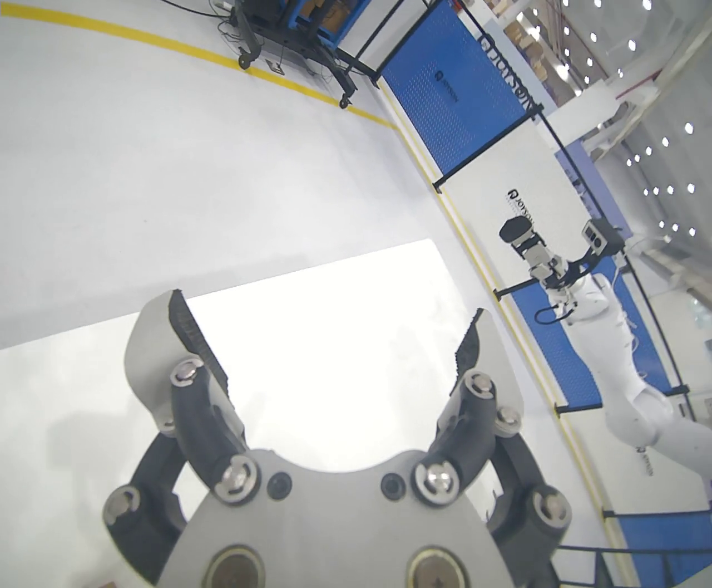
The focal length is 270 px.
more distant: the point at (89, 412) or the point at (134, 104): The point at (134, 104).
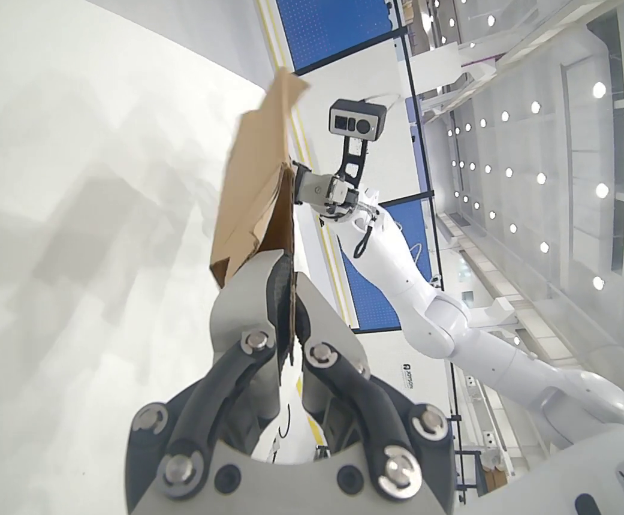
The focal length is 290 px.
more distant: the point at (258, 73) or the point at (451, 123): The point at (451, 123).
